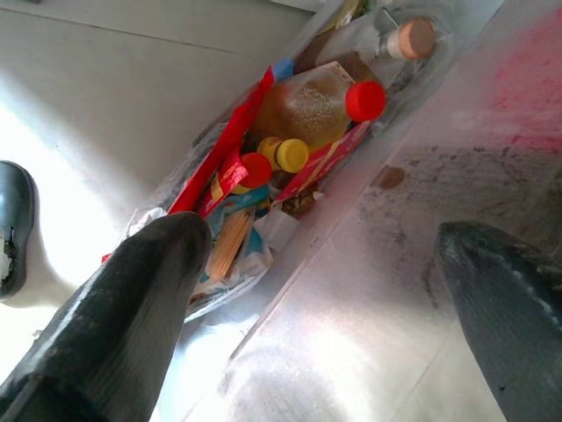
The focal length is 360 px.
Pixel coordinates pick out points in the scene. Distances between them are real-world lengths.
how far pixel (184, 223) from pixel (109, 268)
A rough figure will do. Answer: 24 millimeters
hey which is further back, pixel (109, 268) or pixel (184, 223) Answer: pixel (184, 223)
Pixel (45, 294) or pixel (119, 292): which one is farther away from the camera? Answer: pixel (45, 294)
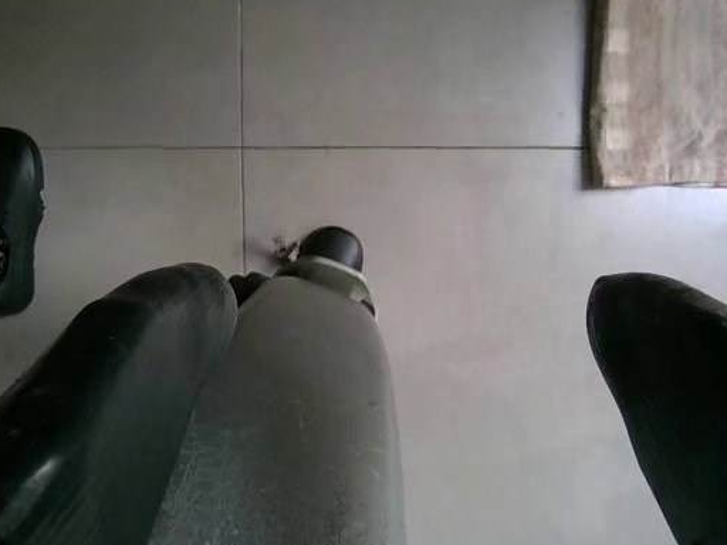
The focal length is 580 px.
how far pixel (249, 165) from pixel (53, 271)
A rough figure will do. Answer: 237 millimeters
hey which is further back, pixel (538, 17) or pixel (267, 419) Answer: pixel (538, 17)
